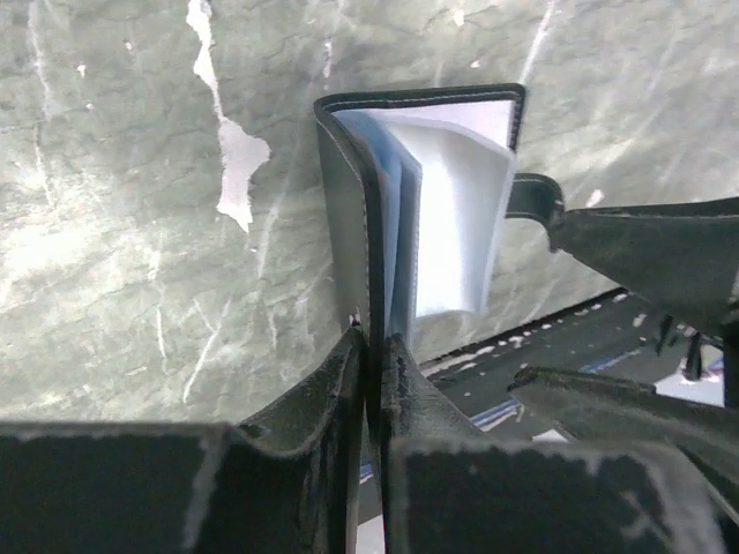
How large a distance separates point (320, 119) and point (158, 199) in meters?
0.057

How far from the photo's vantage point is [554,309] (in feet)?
0.942

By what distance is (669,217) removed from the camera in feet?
0.456

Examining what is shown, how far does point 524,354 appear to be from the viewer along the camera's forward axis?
30.0 cm

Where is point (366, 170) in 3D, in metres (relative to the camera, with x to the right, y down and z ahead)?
(0.000, -0.025, 0.115)

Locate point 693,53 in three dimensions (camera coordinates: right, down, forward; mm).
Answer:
(150, -104, 221)

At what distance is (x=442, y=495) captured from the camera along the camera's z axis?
0.103 ft

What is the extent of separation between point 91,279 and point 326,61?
103 millimetres

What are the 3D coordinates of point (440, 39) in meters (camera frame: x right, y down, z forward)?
(0.024, -0.081, 0.169)

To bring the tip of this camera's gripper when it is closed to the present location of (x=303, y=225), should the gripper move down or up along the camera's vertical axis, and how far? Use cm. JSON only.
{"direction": "up", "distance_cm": 3.8}

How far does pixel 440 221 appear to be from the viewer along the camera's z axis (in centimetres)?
20.8

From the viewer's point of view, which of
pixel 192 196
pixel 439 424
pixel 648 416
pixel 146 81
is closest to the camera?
pixel 439 424

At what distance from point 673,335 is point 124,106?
0.378 meters

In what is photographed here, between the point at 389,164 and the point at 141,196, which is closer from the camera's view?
the point at 389,164

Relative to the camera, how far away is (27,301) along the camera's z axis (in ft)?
0.531

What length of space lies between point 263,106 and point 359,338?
0.080 meters

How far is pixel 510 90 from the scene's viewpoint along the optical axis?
0.624ft

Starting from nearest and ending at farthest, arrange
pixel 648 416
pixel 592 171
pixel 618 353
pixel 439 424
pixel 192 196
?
pixel 439 424 → pixel 648 416 → pixel 192 196 → pixel 592 171 → pixel 618 353

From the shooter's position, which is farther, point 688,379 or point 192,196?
point 688,379

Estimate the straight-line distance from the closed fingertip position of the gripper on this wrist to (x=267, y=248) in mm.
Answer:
62

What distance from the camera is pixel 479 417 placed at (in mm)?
315

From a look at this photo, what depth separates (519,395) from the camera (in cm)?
12.7

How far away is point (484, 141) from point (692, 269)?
89mm

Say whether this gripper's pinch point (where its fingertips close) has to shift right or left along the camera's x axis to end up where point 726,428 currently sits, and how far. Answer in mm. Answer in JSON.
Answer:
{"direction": "right", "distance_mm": 74}

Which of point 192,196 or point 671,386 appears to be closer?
point 192,196

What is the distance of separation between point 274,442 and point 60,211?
0.390ft

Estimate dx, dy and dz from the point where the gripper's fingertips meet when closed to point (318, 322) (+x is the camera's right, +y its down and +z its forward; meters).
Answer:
(-0.024, 0.001, 0.068)
